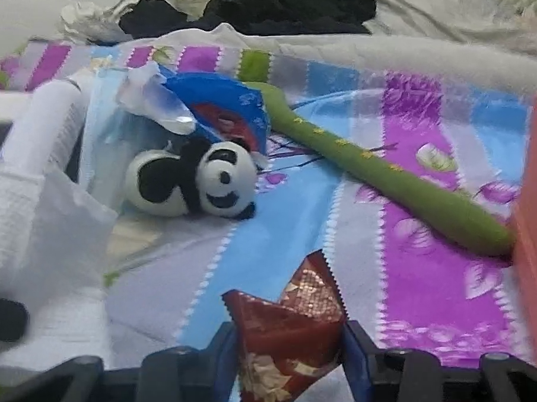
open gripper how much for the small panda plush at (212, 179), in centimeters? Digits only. 6.1
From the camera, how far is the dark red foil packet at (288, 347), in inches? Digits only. 5.8
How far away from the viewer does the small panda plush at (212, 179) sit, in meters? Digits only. 0.330
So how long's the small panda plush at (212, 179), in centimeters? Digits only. 10.4
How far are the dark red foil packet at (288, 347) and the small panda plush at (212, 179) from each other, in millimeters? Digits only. 207
